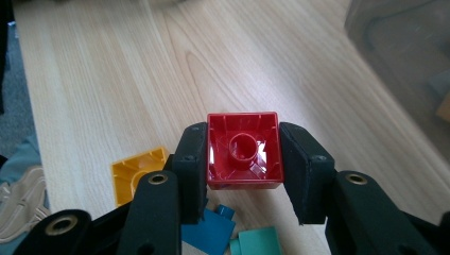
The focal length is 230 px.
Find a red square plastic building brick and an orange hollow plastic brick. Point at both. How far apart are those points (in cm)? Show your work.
Red square plastic building brick: at (244, 151), depth: about 10.3 cm
Orange hollow plastic brick: at (130, 168), depth: about 13.1 cm
Offset in the image plane: about 6.4 cm
Depth offset = 13.1 - 10.3 = 2.8 cm
Straight-line distance = sqrt(offset in the image plane^2 + depth offset^2) = sqrt(6.4^2 + 2.8^2) = 7.0 cm
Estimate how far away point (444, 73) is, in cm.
15.2
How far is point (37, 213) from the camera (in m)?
0.216
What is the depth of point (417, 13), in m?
0.172
